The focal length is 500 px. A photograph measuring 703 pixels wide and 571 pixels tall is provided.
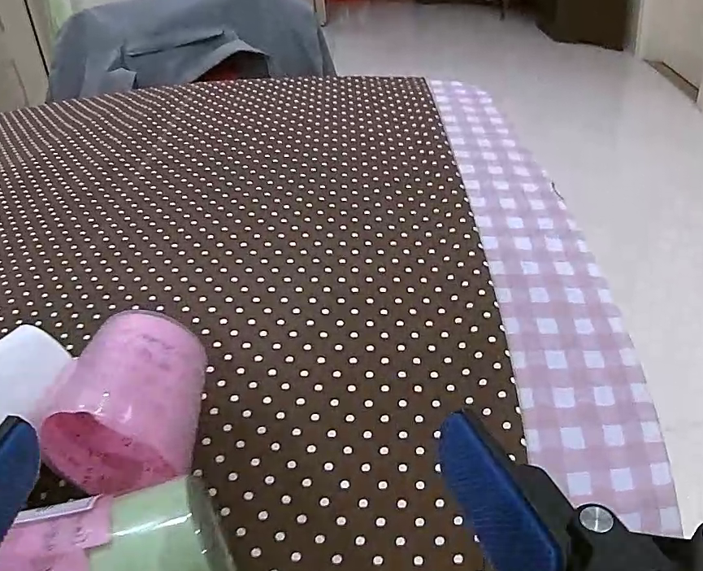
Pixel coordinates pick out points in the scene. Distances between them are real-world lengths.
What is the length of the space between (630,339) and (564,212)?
0.392 feet

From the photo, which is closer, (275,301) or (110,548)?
(110,548)

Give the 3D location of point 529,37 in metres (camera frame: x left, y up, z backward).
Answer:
(-1.343, 1.694, -3.098)

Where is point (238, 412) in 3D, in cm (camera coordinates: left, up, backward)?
(5.2, -6.0, -22.7)

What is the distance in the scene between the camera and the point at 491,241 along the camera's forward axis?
321mm

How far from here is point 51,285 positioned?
29.0 centimetres

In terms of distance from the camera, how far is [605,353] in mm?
252

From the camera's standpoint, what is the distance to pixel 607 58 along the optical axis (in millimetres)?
2892

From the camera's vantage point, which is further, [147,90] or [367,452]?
[147,90]

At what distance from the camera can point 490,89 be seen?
7.673ft

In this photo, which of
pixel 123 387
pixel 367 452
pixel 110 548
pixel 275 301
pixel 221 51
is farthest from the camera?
pixel 221 51

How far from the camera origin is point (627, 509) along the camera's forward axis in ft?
0.61

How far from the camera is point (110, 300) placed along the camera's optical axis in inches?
11.07

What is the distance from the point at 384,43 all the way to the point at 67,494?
3.20 m

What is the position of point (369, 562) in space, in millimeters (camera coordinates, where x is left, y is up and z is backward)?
(-12, -107, -176)

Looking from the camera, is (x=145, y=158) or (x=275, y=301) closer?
(x=275, y=301)

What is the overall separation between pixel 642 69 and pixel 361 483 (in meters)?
3.65

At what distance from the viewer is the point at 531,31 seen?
324.2cm

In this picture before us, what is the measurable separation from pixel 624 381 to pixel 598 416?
30mm

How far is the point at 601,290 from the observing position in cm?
28.8

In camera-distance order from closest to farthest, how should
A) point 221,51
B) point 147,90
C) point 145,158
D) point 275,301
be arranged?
point 275,301 < point 145,158 < point 147,90 < point 221,51

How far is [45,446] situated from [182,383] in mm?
63

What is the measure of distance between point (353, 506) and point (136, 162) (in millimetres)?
354
